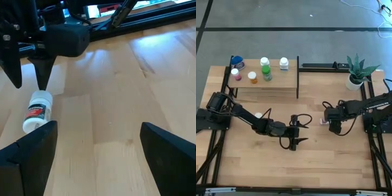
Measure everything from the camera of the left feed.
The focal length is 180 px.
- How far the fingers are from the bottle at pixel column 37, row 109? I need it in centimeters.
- ~15.7 cm
